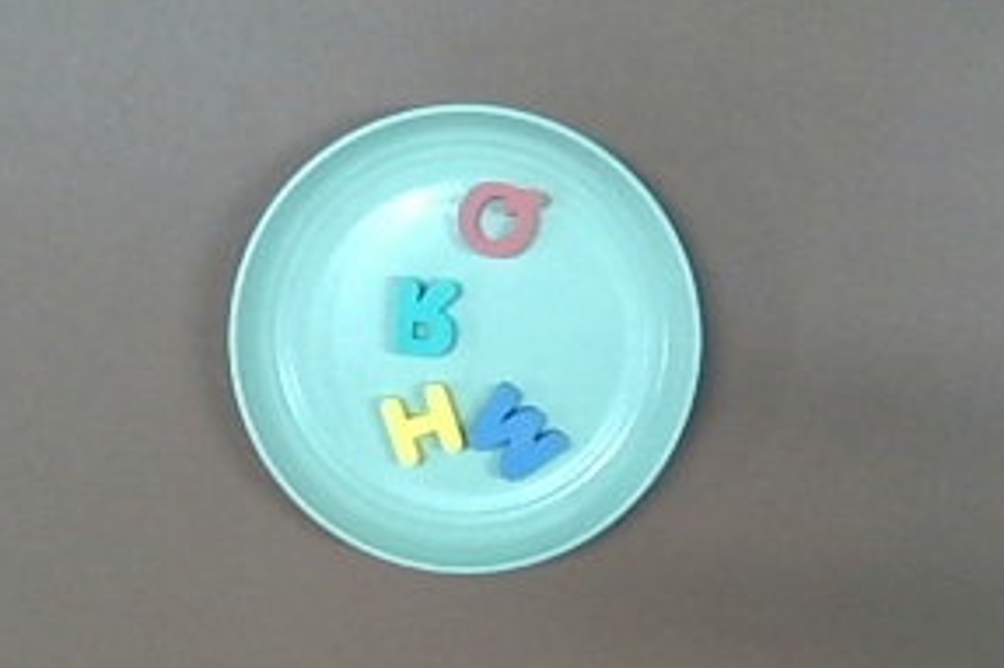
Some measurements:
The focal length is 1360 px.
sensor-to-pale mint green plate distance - 59 cm
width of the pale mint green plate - 20 cm
